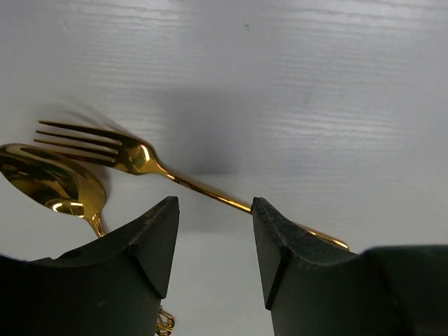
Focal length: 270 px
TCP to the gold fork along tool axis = 1.0 inches
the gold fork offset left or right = 2.1 inches left
